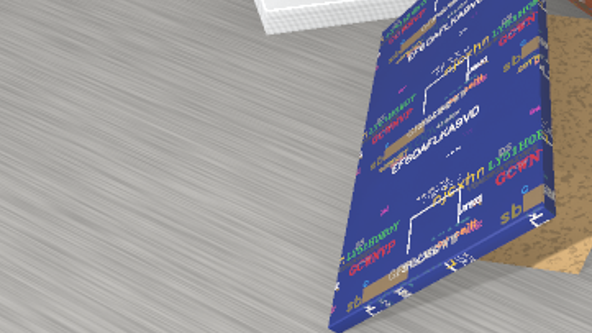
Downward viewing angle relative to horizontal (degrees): 45 degrees
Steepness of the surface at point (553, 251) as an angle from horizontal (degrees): 90 degrees
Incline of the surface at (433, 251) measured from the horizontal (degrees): 53 degrees
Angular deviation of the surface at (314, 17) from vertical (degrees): 0 degrees
